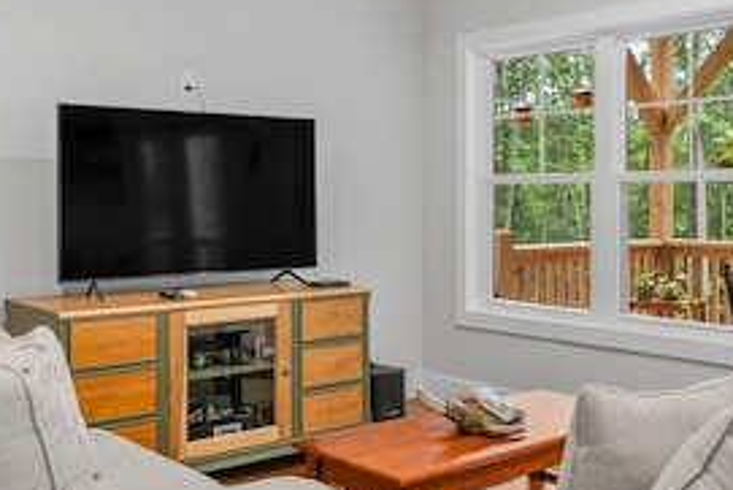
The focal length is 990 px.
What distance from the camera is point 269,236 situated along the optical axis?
460cm

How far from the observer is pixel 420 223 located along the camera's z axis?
5.49 m

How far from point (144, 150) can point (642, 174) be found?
2.23m

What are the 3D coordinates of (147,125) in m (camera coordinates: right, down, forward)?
(-0.91, -0.50, 4.18)

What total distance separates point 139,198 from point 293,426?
1173mm

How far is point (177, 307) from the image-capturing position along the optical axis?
3.99 metres

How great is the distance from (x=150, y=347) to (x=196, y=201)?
2.39ft

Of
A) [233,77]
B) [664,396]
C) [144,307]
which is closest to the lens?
[664,396]

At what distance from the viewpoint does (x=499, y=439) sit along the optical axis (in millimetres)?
3018

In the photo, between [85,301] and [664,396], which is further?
[85,301]

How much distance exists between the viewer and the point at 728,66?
164 inches

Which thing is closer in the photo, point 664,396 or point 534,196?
point 664,396

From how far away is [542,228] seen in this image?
5.07 m

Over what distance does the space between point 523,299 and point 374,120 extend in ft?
4.01

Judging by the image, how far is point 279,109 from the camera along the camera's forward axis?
16.0ft

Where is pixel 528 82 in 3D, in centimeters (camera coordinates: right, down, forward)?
(84, -84, 509)

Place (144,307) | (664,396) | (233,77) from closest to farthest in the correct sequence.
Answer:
(664,396) → (144,307) → (233,77)

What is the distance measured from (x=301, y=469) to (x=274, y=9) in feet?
7.14

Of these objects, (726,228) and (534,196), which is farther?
(534,196)

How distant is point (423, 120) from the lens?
5455 millimetres

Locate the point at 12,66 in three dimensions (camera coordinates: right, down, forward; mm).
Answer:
(-1439, -730, 4070)

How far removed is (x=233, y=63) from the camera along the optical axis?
4.70 m

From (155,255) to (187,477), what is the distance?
6.29 ft
